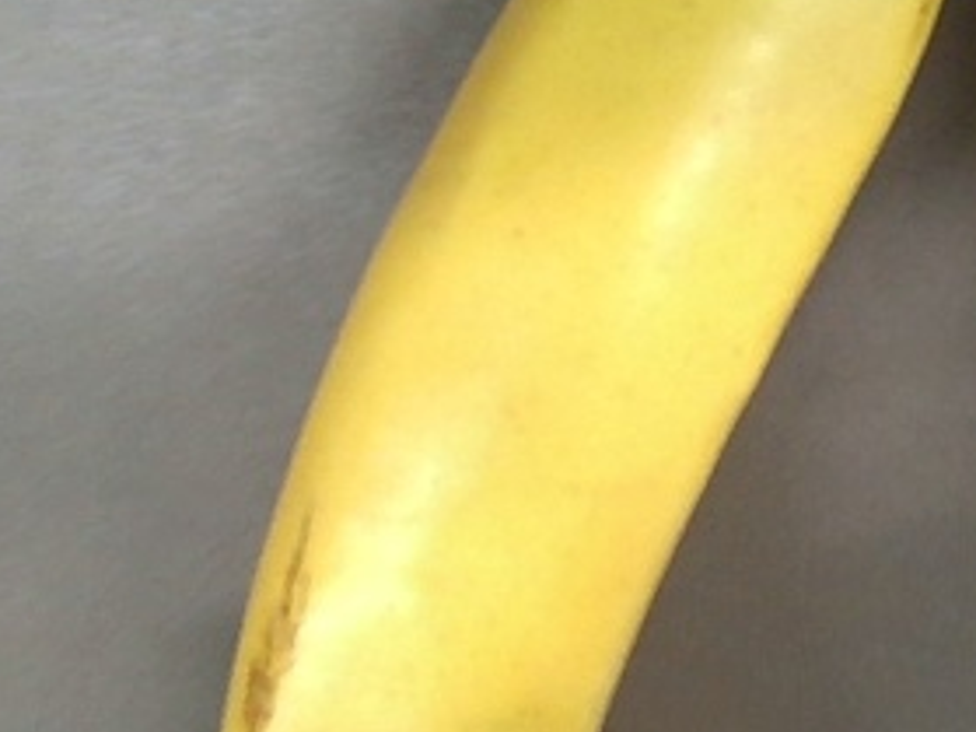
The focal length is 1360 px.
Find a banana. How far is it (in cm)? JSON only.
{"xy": [683, 92], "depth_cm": 10.5}
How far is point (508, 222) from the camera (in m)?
0.106
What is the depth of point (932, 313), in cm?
15.8
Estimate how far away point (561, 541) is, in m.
0.109
